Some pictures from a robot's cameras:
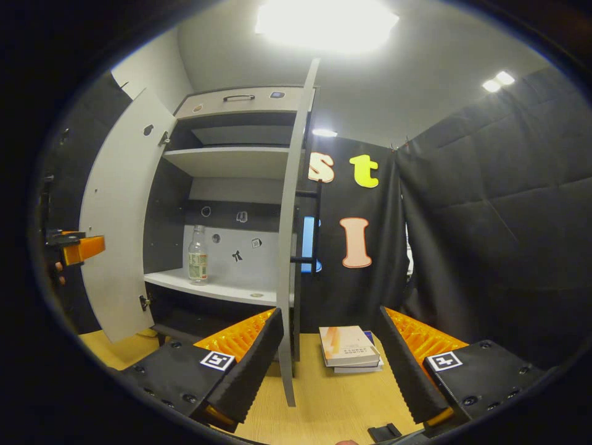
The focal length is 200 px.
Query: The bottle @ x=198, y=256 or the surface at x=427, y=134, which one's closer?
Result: The bottle @ x=198, y=256 is the nearer one.
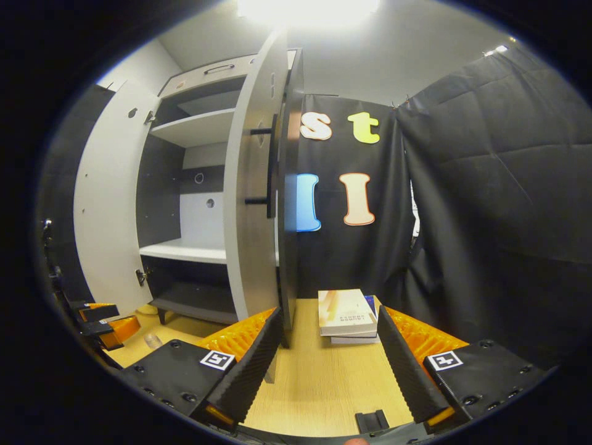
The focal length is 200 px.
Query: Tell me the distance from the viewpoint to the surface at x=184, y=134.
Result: Depth: 57.3 centimetres.
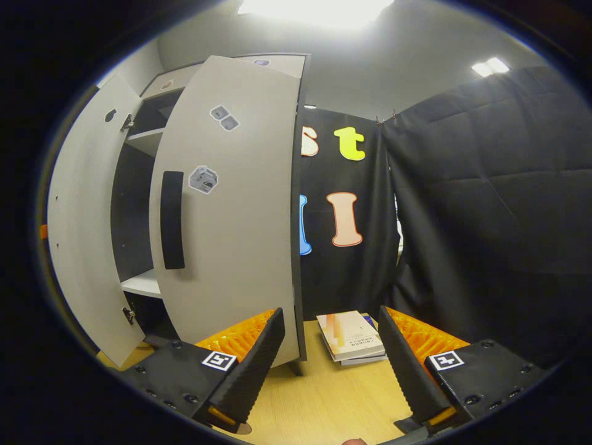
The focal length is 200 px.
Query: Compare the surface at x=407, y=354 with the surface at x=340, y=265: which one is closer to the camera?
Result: Going with the surface at x=407, y=354.
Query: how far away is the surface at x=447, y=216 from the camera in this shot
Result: That's 61.5 centimetres.
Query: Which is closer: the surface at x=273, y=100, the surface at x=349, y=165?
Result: The surface at x=273, y=100 is closest.
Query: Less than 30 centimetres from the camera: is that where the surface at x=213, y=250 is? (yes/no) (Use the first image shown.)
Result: No.
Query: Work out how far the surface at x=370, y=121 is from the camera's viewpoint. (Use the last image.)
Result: 104.4 centimetres from the camera.
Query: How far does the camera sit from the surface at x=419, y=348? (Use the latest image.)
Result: Depth: 6.8 centimetres.
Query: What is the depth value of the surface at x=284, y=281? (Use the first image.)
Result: Looks like 22.5 centimetres.
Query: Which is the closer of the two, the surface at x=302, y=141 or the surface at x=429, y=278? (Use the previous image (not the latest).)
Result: It looks like the surface at x=429, y=278 is nearer.
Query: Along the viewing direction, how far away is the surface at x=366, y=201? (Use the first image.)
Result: Maybe 101.1 centimetres.
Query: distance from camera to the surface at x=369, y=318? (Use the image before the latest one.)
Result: 48.2 centimetres.
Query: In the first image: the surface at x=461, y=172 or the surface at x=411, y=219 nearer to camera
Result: Going with the surface at x=461, y=172.
